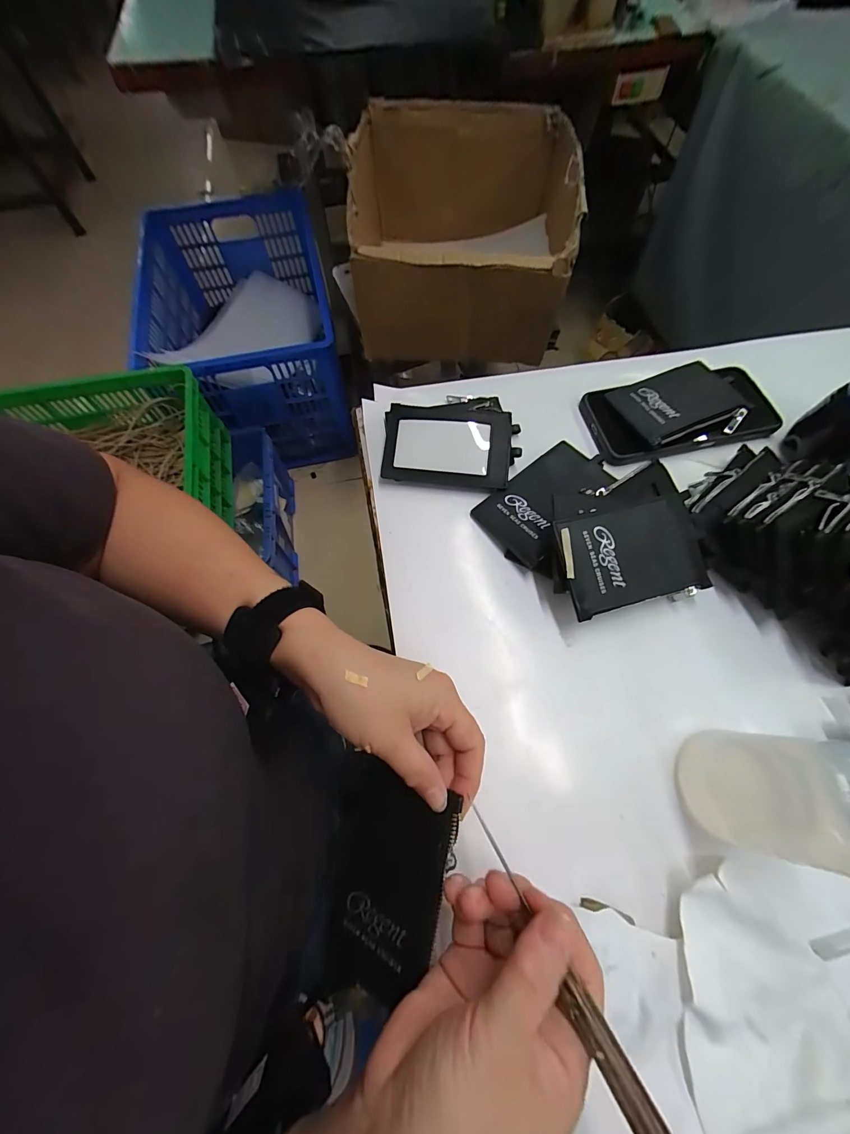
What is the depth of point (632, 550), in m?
0.28
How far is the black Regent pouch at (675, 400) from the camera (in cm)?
35.6
